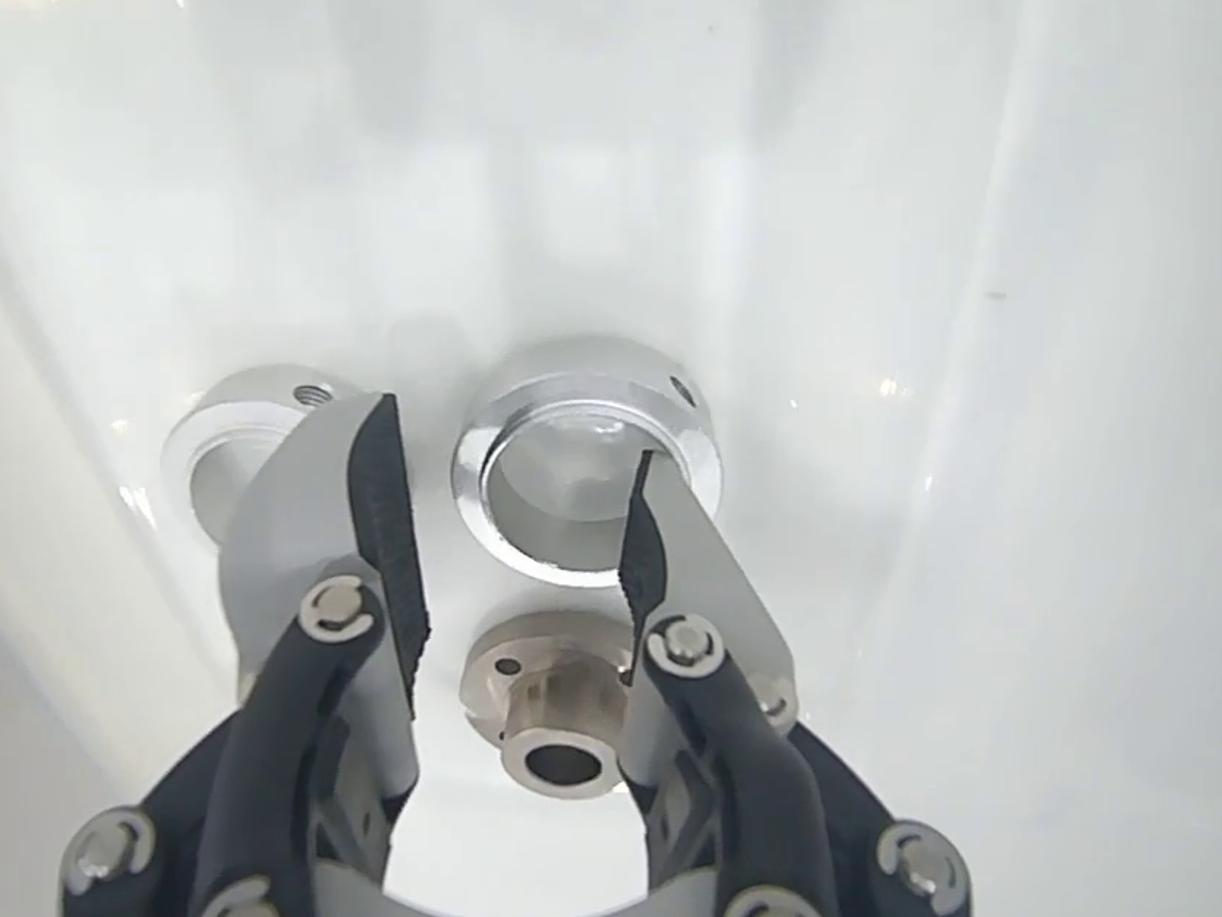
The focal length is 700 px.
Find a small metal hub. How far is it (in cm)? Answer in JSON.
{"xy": [550, 712], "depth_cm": 16.0}
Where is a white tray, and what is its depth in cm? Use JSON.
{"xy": [538, 129], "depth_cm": 10.7}
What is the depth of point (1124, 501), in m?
0.128
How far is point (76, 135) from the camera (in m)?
0.116
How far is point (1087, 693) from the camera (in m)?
0.159
